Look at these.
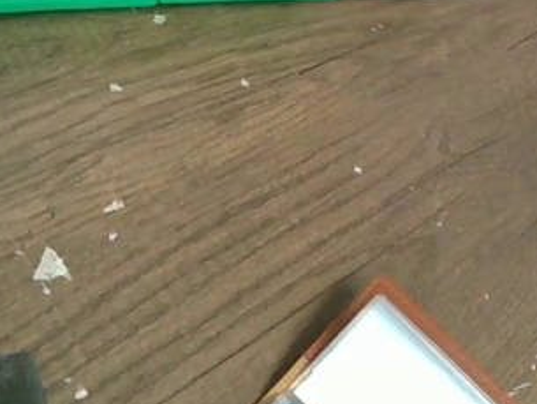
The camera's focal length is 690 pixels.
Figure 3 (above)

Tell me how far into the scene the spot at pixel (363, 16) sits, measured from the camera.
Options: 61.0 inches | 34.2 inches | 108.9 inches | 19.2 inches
19.2 inches
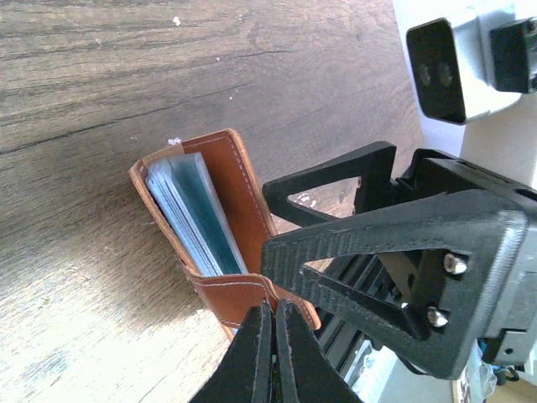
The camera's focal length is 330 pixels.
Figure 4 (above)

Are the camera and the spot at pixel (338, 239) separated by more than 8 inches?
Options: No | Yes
No
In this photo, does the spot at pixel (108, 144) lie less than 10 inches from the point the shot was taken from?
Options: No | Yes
Yes
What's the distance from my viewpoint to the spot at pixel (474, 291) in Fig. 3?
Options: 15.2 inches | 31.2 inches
15.2 inches
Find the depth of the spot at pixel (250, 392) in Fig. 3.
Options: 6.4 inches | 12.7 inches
12.7 inches
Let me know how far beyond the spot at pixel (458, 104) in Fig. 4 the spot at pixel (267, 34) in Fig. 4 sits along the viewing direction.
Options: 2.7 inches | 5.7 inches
5.7 inches
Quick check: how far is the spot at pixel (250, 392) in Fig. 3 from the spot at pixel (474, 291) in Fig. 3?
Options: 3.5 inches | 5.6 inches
5.6 inches
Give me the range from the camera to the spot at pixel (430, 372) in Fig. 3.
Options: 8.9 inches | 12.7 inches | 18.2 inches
12.7 inches
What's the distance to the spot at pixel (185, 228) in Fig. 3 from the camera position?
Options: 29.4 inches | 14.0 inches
14.0 inches
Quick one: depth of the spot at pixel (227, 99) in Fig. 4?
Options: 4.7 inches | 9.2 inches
9.2 inches
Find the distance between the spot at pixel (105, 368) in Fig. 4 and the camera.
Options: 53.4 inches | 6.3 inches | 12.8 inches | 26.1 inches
6.3 inches
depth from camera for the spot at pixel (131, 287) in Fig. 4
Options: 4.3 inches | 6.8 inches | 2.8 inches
6.8 inches
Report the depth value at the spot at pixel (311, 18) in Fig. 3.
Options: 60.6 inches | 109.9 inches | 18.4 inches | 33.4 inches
18.4 inches
